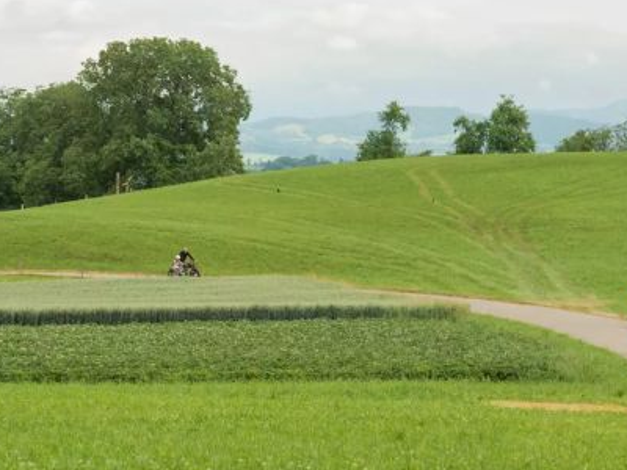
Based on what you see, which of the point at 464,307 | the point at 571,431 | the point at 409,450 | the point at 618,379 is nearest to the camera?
the point at 409,450

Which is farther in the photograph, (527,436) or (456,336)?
(456,336)

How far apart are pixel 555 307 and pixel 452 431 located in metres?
34.7

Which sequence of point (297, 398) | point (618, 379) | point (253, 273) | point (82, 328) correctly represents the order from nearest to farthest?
point (297, 398) < point (618, 379) < point (82, 328) < point (253, 273)

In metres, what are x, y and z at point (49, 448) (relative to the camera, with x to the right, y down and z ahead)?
(-3.26, 2.64, 14.92)

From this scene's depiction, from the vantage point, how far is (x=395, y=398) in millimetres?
24371

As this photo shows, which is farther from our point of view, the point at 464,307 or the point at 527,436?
the point at 464,307

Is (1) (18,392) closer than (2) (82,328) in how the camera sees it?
Yes

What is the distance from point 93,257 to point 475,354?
3914 centimetres

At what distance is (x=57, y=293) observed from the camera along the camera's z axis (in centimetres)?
4585

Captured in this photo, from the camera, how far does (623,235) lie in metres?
75.0

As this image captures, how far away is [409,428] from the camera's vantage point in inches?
716

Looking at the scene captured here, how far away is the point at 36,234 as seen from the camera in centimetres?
6917

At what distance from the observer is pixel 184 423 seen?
60.1ft

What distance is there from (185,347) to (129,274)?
3199 centimetres

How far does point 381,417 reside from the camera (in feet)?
64.7

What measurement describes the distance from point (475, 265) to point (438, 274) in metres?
5.09

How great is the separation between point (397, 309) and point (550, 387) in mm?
12809

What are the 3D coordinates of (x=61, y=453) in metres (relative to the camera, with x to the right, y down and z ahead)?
(-3.01, 2.61, 14.43)

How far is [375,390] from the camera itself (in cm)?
2527

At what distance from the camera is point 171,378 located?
90.0ft

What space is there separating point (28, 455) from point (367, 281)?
1841 inches

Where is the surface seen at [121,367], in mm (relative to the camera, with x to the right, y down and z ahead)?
(-4470, 3085, 28038)
